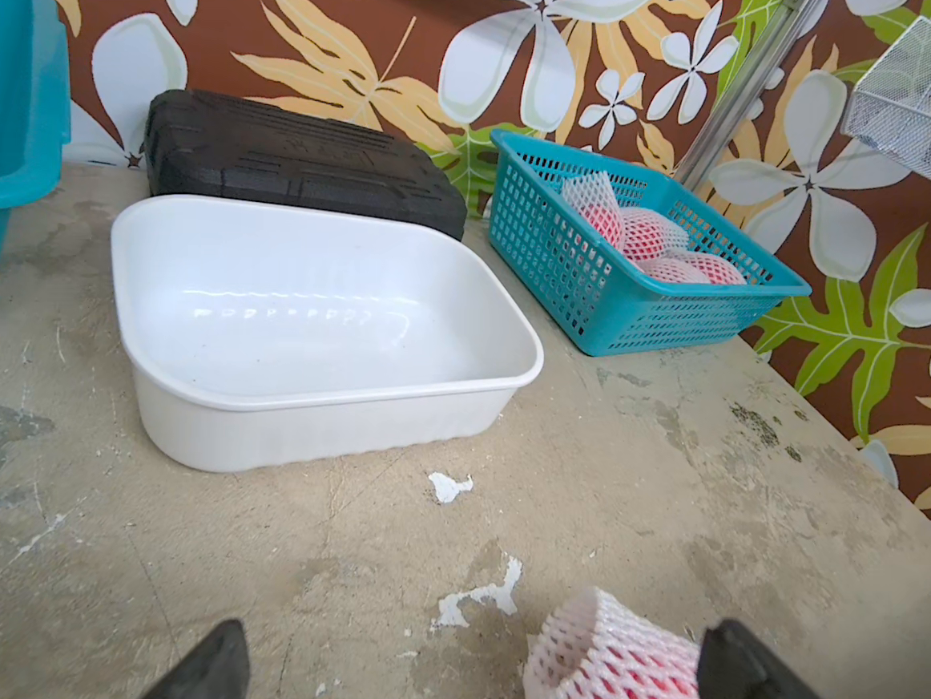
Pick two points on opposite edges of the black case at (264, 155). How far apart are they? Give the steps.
Physical size ≈ 23.7 cm
Endpoints: (146, 138), (449, 182)
Size in the image = √((449 − 146)² + (182 − 138)²) = 306 px
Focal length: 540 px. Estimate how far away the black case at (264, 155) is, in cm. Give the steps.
Depth = focal length × physical size / size in the image = 540 × 23.7 / 306 = 41.8 cm
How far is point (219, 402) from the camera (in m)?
0.229
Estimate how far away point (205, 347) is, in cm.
32.9
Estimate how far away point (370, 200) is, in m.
0.423
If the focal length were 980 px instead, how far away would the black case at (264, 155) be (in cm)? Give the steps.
Depth = focal length × physical size / size in the image = 980 × 23.7 / 306 = 75.9 cm
